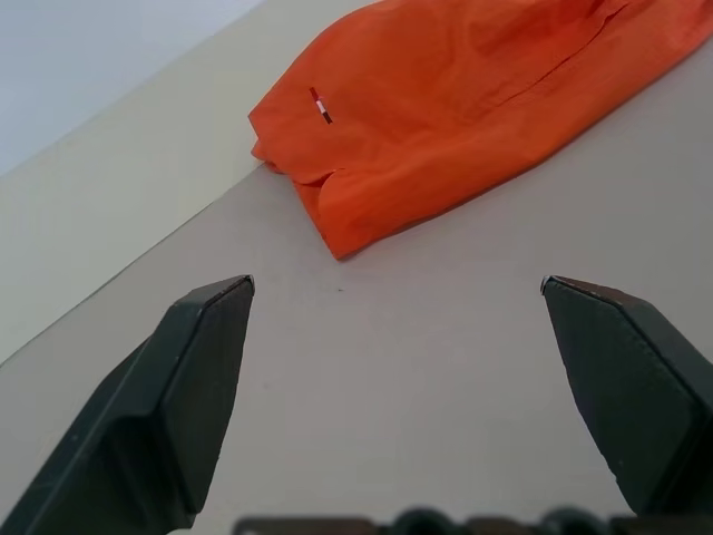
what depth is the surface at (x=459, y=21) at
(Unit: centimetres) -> roughly 32.9 centimetres
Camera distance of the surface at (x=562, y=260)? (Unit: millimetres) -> roughly 214 millimetres
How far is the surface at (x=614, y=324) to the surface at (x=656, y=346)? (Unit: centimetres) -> roughly 0.9 centimetres
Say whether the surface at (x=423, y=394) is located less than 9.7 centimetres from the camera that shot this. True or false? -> false
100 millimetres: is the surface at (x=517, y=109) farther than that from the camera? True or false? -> true
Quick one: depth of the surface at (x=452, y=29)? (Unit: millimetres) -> roughly 327 millimetres
